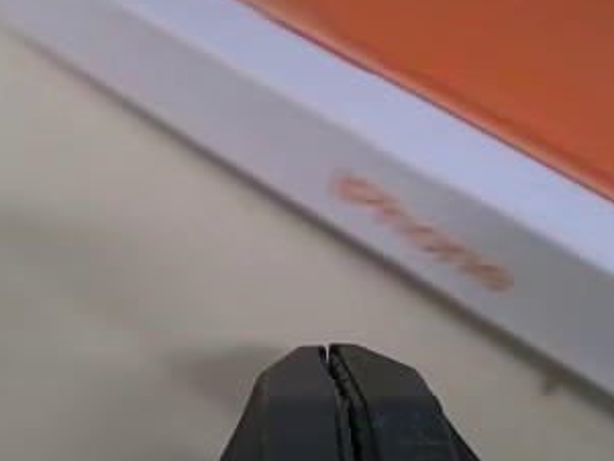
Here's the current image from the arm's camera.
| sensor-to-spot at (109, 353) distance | 10cm |
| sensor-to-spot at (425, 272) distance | 11cm |
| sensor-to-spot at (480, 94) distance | 10cm |
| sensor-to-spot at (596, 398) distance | 11cm |
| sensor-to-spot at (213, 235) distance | 11cm |
